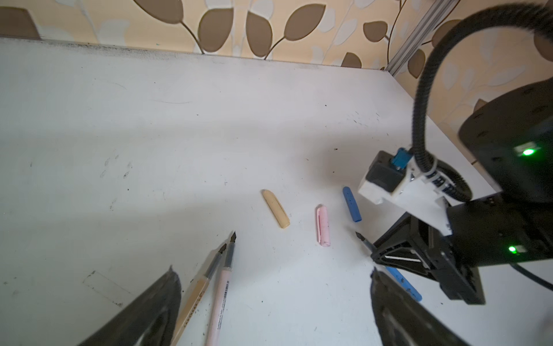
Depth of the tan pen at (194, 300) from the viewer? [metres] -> That's 0.203 metres.
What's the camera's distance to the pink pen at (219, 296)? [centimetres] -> Roughly 21.2 centimetres from the viewpoint.
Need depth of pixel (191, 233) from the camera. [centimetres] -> The camera is 24.1 centimetres from pixel (191, 233).
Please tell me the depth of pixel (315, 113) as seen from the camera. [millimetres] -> Roughly 442 millimetres.
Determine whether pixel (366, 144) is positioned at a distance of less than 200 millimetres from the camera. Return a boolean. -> False
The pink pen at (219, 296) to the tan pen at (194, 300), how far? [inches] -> About 1.0 inches.
